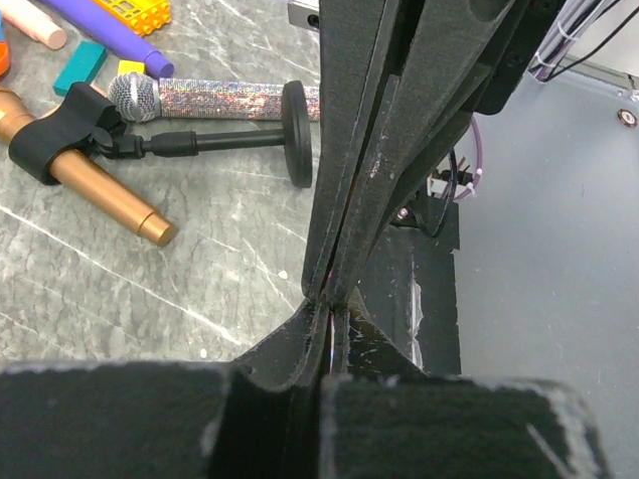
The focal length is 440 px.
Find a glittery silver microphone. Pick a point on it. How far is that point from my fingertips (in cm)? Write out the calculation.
Where the fingertips would meet: pixel (339, 291), depth ≈ 14.9 cm
Glittery silver microphone: pixel (146, 97), depth ≈ 44.3 cm
Ahead = object depth − fingertip depth = 44.3 − 14.9 = 29.4 cm
Right of the fingertips ≈ -21.0 cm
Down from the fingertips ≈ -16.4 cm
Straight-line distance = √(ahead² + right² + down²) = √(29.4² + (-21.0)² + (-16.4)²) = 39.7 cm
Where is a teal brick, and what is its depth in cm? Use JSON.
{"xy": [87, 60], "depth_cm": 47.5}
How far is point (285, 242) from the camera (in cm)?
46.0
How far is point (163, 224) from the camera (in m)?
0.40
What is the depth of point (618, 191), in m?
0.65
